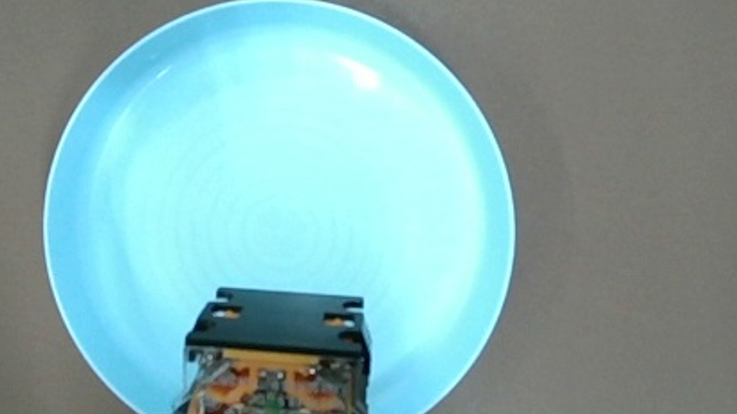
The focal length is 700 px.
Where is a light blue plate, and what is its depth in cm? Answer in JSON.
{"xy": [276, 144], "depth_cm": 28.8}
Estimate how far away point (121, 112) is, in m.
0.284
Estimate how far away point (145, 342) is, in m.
0.298
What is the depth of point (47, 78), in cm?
28.7
